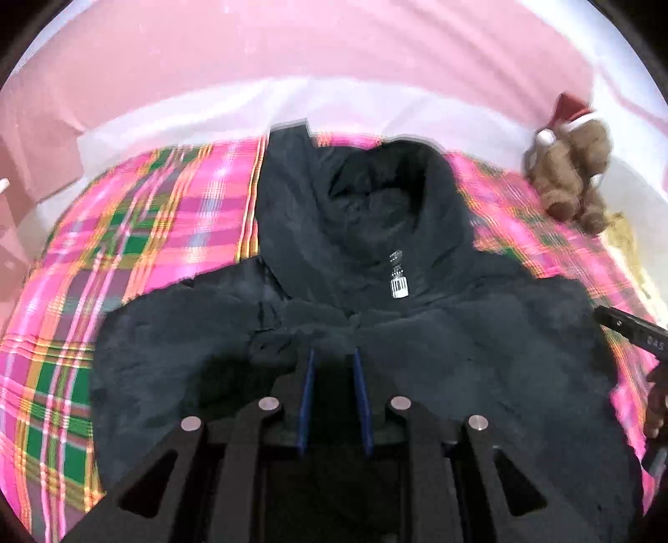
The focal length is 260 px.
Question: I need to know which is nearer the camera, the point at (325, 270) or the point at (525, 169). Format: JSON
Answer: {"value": "point at (325, 270)"}

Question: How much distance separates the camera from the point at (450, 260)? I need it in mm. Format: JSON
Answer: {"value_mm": 226}

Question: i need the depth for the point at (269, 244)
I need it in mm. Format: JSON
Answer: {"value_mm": 215}

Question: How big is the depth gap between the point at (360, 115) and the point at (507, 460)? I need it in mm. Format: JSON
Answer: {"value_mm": 470}

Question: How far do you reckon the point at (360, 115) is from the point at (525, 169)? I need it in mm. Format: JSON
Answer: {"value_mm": 598}

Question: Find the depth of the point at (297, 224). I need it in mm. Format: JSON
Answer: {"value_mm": 223}

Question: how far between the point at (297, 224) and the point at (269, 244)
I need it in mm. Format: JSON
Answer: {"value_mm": 30}

